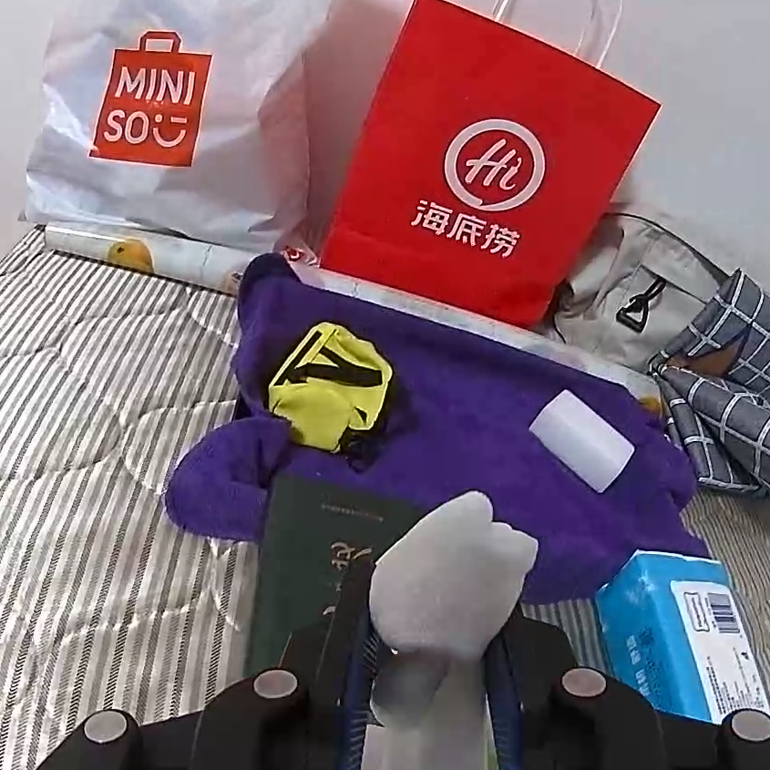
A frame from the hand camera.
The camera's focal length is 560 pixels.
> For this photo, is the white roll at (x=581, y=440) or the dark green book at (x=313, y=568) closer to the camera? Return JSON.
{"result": "dark green book"}
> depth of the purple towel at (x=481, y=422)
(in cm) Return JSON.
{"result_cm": 43.5}
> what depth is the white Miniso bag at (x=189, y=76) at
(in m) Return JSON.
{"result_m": 0.311}
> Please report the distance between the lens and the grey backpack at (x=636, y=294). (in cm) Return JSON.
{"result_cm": 54.2}
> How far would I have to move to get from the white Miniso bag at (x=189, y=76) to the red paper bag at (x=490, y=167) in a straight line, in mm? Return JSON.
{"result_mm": 254}
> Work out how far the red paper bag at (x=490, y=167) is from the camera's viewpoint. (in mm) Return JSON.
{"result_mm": 432}
